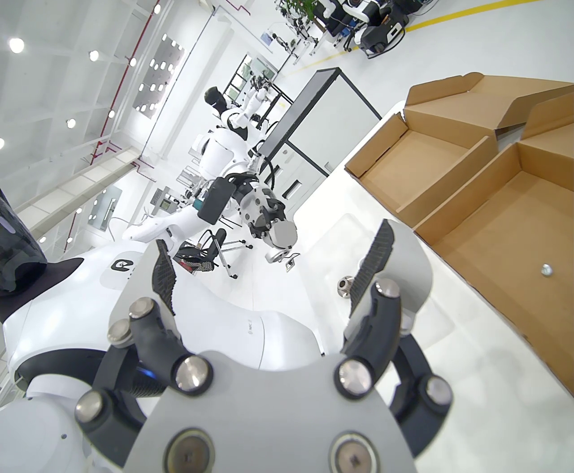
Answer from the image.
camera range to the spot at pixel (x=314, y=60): 4.23 m
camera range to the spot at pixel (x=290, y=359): 0.48 m
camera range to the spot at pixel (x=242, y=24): 4.52 m
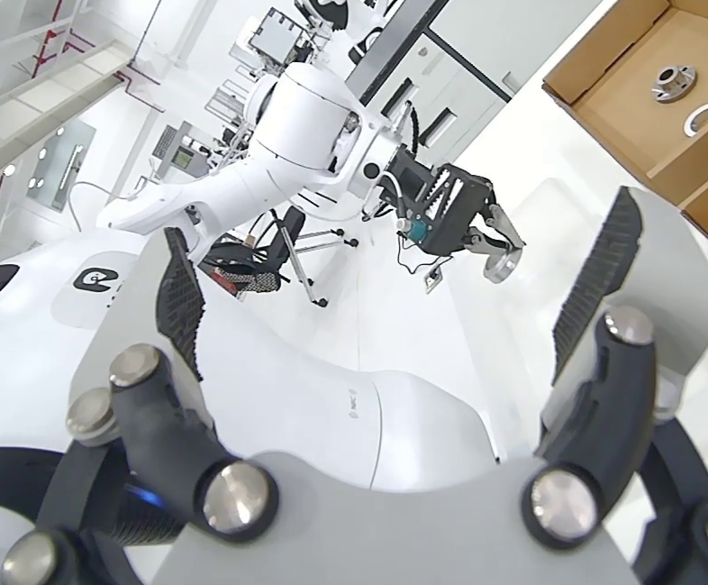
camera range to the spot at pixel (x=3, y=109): 5.02 m
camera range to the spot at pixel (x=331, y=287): 3.63 m
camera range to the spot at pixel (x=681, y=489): 0.07 m
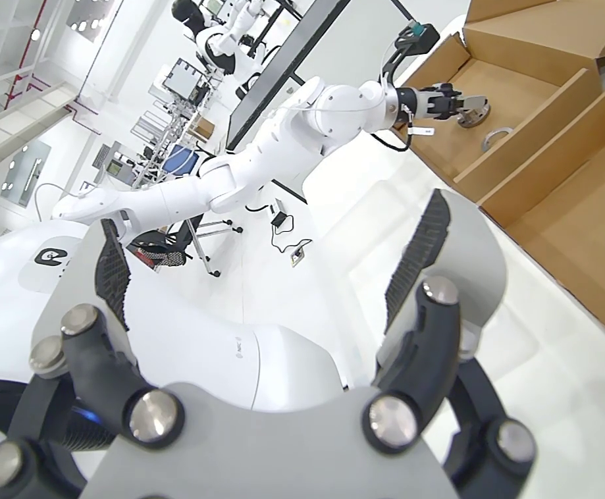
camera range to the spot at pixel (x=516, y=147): 0.42 m
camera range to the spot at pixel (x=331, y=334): 1.70 m
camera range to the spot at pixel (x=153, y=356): 0.40 m
